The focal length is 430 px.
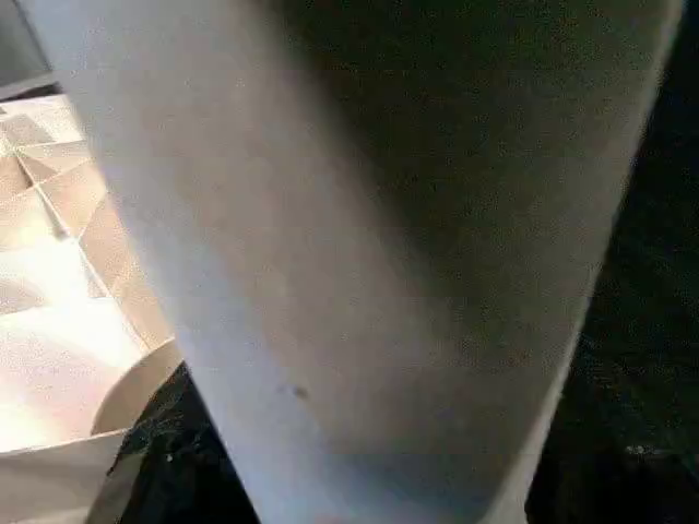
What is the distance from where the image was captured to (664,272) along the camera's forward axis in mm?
237

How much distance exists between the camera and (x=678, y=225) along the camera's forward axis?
10.64 inches

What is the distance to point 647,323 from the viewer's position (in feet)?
0.69

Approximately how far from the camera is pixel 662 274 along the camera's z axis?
236 millimetres

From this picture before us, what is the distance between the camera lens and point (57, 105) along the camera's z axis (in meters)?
0.47

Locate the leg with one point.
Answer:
(360, 251)
